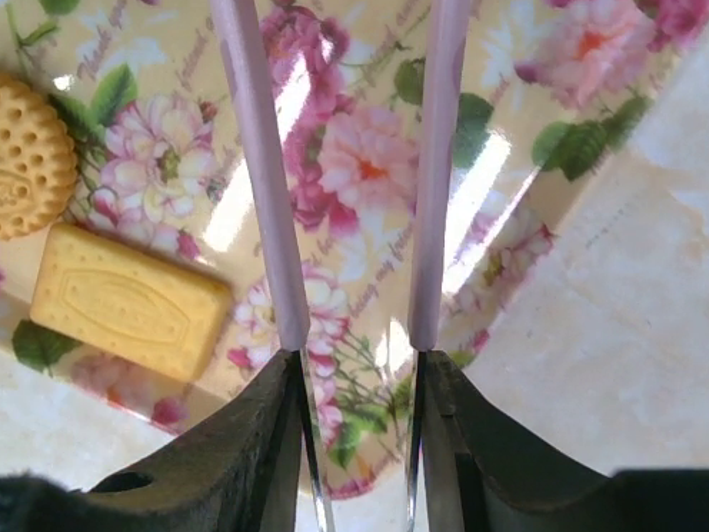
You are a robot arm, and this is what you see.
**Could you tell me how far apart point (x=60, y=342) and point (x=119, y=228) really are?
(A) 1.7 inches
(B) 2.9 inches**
(A)

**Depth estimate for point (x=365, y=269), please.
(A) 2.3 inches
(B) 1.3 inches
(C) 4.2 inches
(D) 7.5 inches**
(D)

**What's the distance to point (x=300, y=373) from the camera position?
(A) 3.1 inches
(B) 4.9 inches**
(B)

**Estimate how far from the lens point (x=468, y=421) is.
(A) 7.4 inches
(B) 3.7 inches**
(B)

